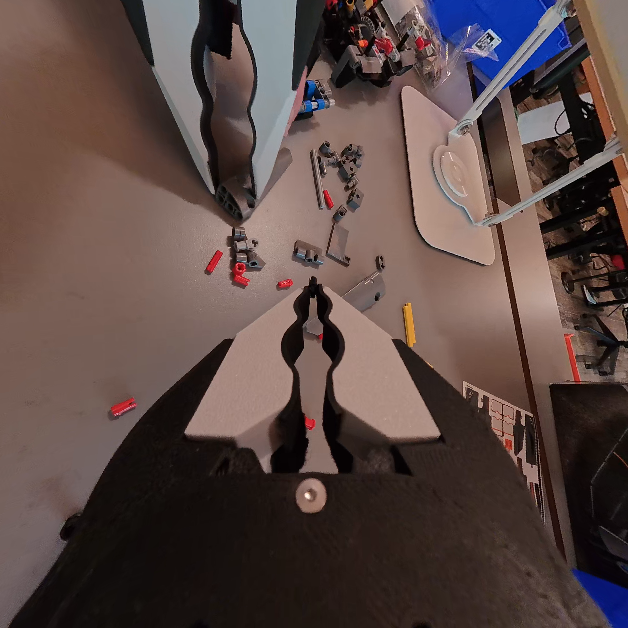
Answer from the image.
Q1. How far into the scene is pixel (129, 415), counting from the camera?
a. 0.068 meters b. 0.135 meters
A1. b

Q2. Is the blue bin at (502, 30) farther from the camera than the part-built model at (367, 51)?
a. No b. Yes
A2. b

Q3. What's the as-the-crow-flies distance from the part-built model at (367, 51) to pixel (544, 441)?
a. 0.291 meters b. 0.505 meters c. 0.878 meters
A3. b

